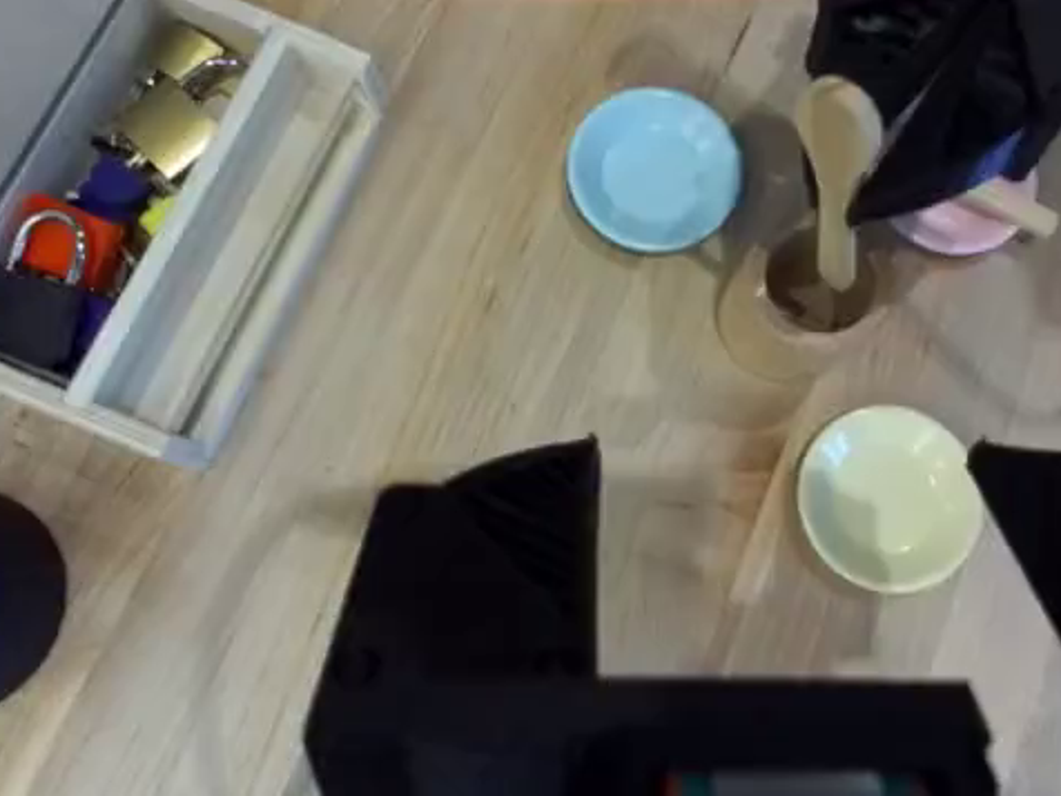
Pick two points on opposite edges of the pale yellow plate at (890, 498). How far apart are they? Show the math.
Physical size ~ 7.8 cm
Edges: (859, 412), (918, 589)
Size in pixels = sqrt((918 - 859)**2 + (589 - 412)**2) = 187 px
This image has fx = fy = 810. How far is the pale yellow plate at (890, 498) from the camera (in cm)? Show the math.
Distance = focal length * physical size / size in pixels = 810 * 7.8 / 187 = 33.8 cm
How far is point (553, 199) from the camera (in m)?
0.373
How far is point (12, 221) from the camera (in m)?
0.323
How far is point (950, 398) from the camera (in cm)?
36.7
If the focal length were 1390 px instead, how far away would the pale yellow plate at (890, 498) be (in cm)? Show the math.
Distance = focal length * physical size / size in pixels = 1390 * 7.8 / 187 = 58.0 cm
